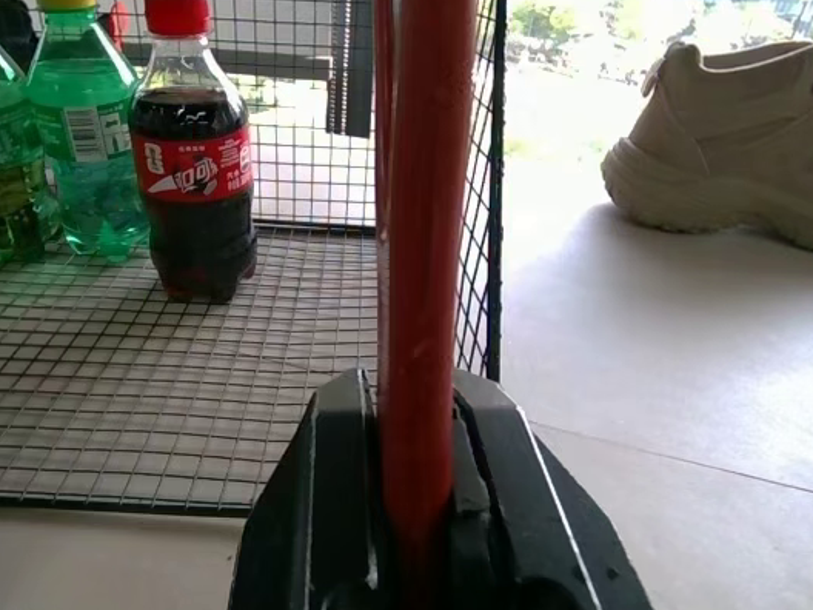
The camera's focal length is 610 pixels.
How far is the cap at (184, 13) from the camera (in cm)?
27.0
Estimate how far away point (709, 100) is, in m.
0.389
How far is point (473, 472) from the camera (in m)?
0.065
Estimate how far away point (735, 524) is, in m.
0.228
